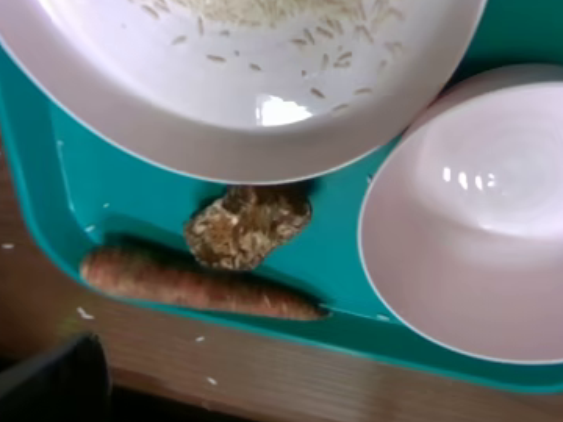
<question>Does the hand's line of travel pass the rice-strewn small white plate located at (263, 116) at a distance of 0.02 metres or less?
1) Yes
2) No</question>
<answer>2</answer>
<question>Does the hand's line of travel pass the round white ceramic bowl located at (551, 214) at a distance of 0.05 metres or less?
1) No
2) Yes</question>
<answer>1</answer>
<question>How far must I push the gripper forward so the fingertips line up with the brown-orange food stick located at (127, 271)?
1) 0.216 metres
2) 0.143 metres</question>
<answer>2</answer>
<question>What lateral offset do the fingertips have to make up to be aligned with the brown-orange food stick located at (127, 271)?
1) left by 0.114 metres
2) right by 0.114 metres</question>
<answer>1</answer>
